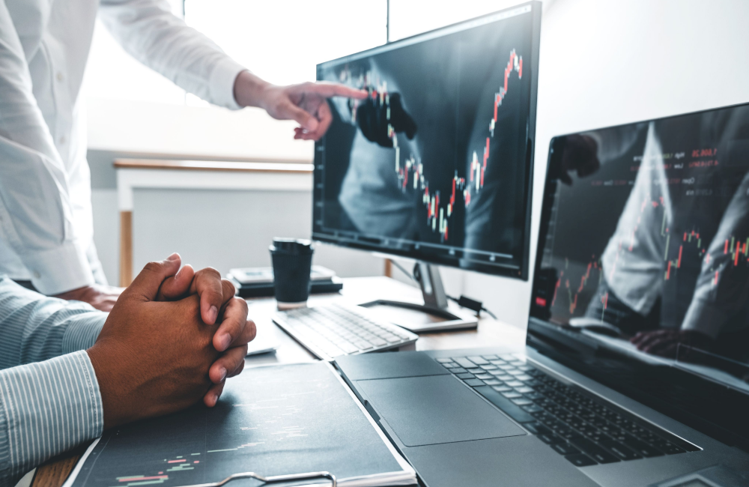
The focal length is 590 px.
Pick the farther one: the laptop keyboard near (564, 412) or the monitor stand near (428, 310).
monitor stand
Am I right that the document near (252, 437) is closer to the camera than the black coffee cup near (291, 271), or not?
yes
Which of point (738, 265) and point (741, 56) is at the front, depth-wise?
point (738, 265)
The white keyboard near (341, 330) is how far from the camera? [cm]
67.2
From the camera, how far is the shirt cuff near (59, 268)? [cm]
69.6
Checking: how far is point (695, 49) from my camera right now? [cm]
66.6
